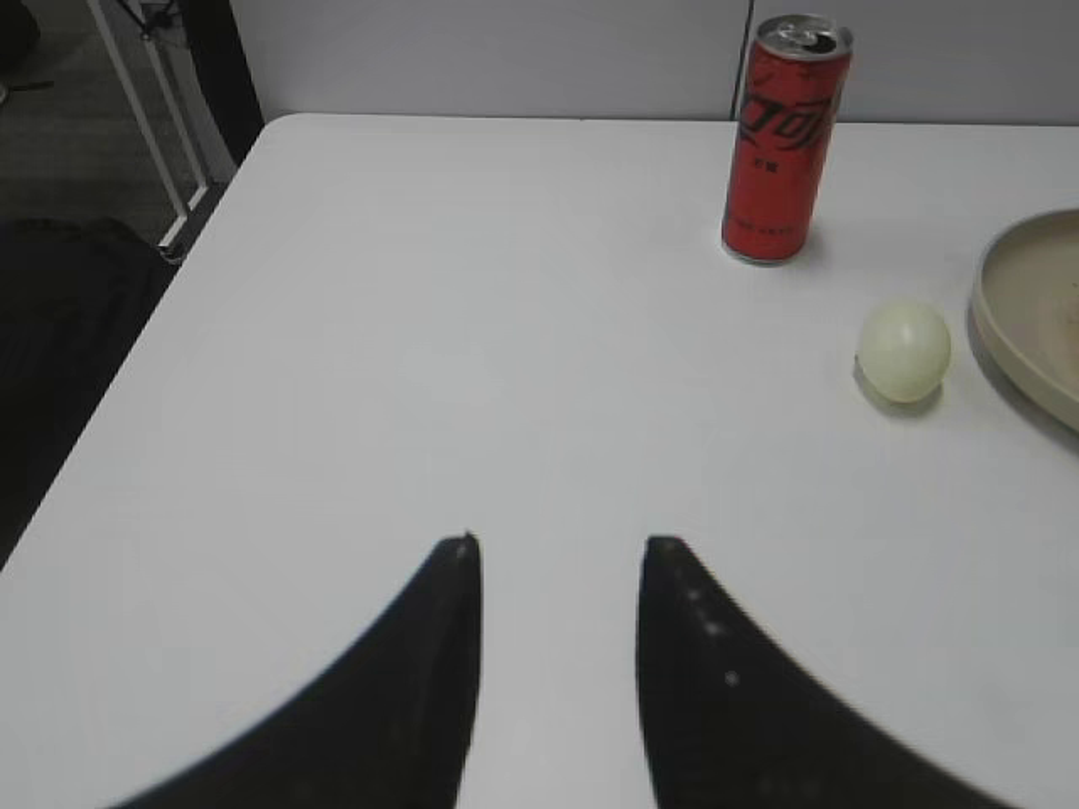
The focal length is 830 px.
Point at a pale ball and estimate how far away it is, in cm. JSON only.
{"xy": [906, 353], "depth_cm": 40.4}
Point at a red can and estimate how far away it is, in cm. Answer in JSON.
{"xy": [788, 139], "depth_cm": 45.9}
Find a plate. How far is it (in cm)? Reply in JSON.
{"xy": [1029, 329], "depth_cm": 45.1}
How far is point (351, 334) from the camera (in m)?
0.49
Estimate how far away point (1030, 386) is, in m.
0.40
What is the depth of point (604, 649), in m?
0.35
